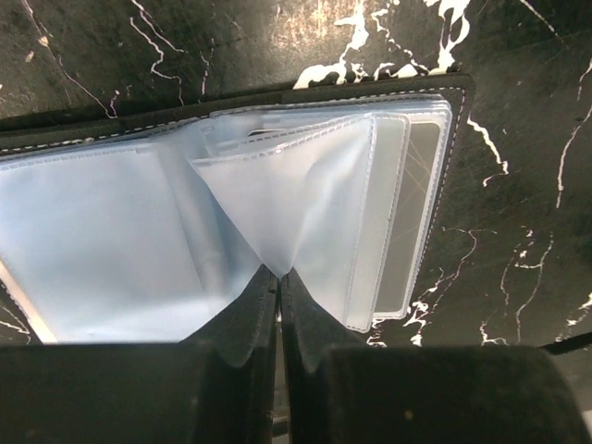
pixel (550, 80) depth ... 5.1 inches.
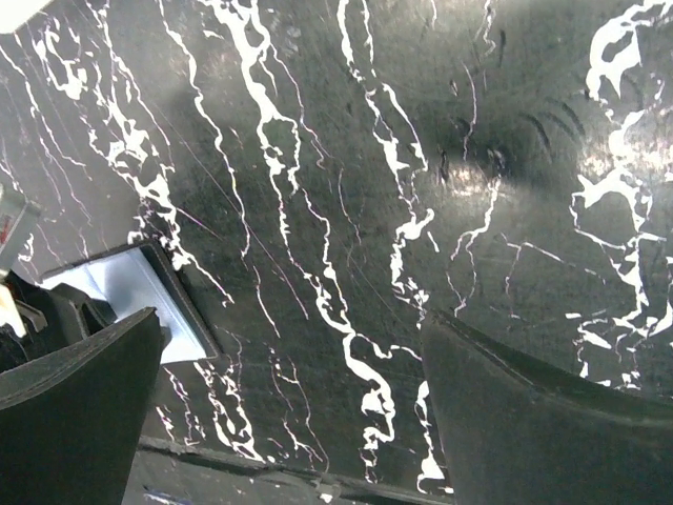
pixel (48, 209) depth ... 13.1 inches.
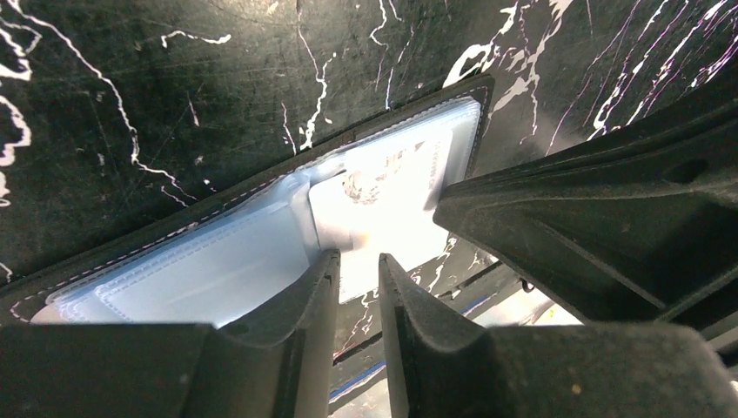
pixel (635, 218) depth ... 4.5 inches.
